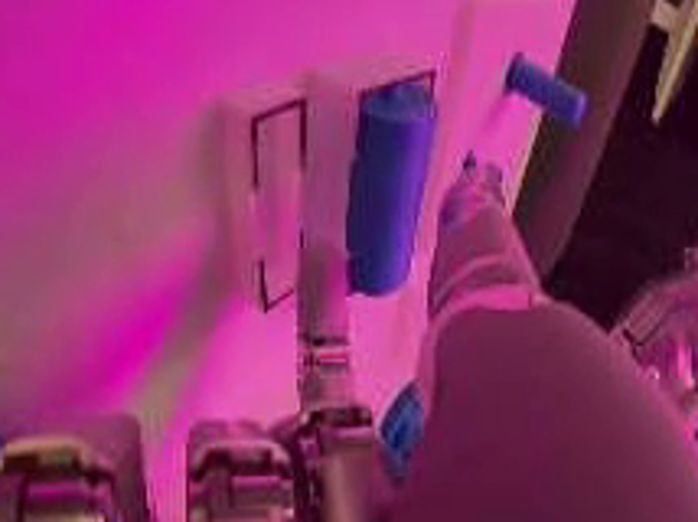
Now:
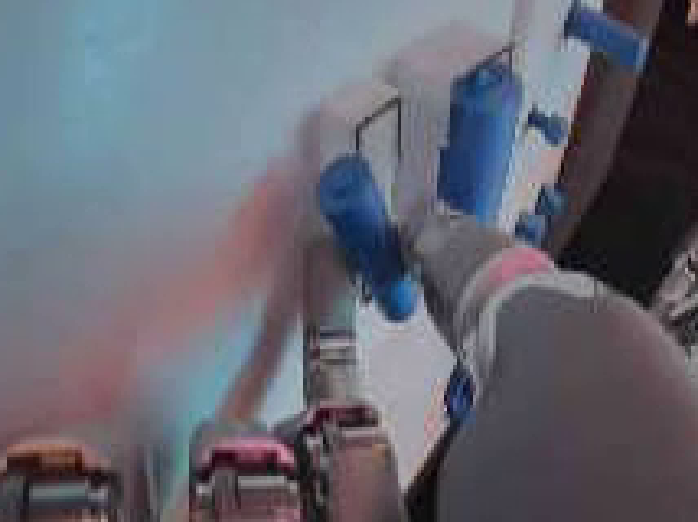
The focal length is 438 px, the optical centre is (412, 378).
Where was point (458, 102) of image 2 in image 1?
[369, 114]
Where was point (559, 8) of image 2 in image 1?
[501, 61]
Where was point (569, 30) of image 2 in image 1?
[511, 85]
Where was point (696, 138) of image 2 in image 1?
[653, 227]
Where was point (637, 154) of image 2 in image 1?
[595, 239]
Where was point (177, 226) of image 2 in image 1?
[75, 187]
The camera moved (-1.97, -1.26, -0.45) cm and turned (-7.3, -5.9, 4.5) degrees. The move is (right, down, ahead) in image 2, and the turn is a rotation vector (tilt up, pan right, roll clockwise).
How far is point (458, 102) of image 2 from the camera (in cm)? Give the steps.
Same point in image 1: (369, 114)
Lens distortion: too large to triangulate
Estimated depth ≈ 11.8 cm
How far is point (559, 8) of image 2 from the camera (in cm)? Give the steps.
Same point in image 1: (501, 61)
Lens distortion: too large to triangulate
Estimated depth ≈ 18.6 cm
